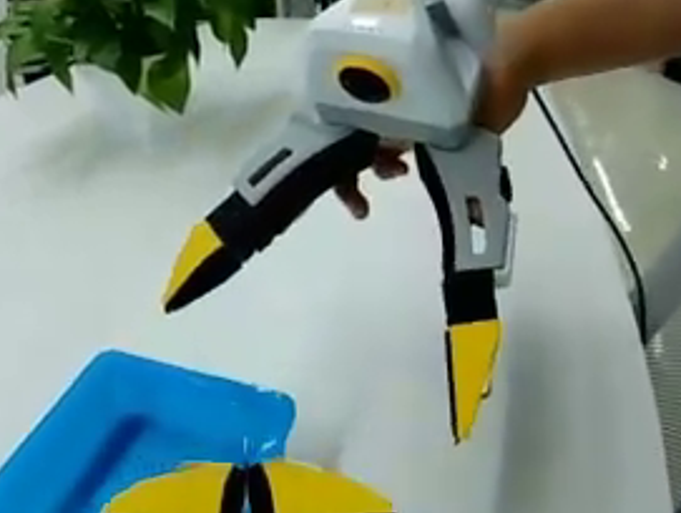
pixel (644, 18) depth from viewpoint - 24 centimeters
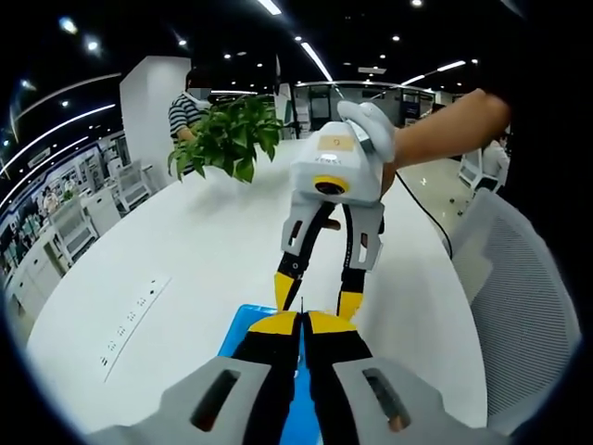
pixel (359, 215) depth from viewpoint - 18 centimeters
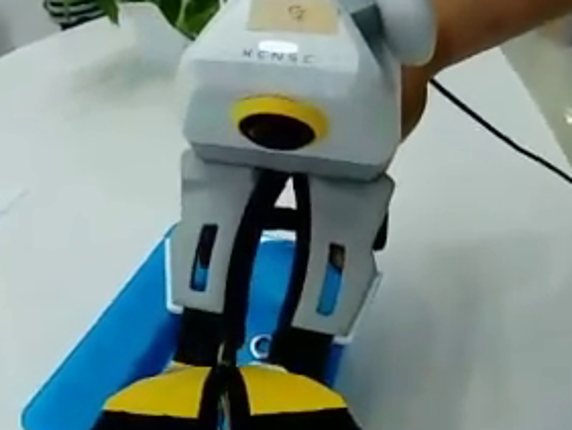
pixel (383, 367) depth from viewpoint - 25 centimeters
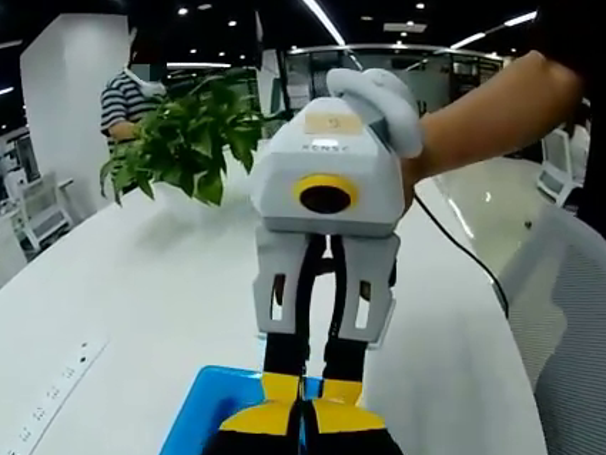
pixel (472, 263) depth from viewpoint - 46 centimeters
